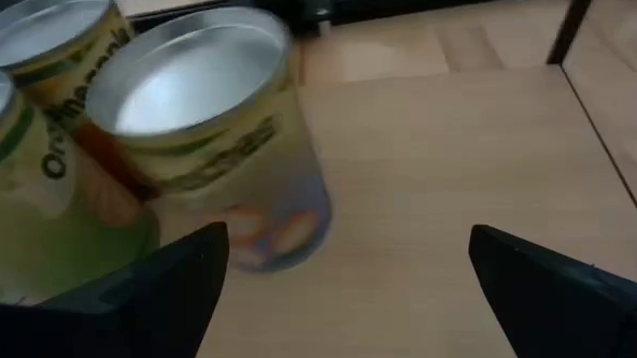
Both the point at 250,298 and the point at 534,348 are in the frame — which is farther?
the point at 250,298

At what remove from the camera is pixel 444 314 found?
160mm

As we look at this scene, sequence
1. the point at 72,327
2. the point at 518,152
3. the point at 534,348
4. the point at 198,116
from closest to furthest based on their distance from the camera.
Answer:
the point at 72,327 < the point at 534,348 < the point at 198,116 < the point at 518,152

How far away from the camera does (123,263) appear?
0.569ft

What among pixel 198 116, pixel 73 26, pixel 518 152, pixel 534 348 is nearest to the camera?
pixel 534 348

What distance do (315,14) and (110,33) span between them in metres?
0.264

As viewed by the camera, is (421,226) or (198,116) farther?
(421,226)

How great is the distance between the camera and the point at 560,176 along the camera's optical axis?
0.191 m

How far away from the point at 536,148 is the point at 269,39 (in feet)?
0.554

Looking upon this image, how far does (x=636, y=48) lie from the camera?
295 millimetres

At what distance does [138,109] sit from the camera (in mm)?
126

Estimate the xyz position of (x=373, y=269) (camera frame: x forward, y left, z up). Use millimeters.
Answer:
(180, -29, -47)

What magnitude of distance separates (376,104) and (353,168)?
0.059 metres

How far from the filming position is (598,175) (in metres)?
0.187

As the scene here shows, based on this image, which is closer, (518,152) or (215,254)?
(215,254)

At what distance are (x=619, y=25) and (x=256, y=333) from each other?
0.413m

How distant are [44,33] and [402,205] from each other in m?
0.203

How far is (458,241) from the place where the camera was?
7.08 inches

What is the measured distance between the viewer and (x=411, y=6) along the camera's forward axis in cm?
41.2

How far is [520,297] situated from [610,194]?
14.4 cm

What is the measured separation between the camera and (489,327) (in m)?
0.153

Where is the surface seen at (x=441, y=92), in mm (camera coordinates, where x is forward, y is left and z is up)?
(248, -88, 62)

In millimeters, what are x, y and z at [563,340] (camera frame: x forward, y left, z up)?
(71, -52, -34)
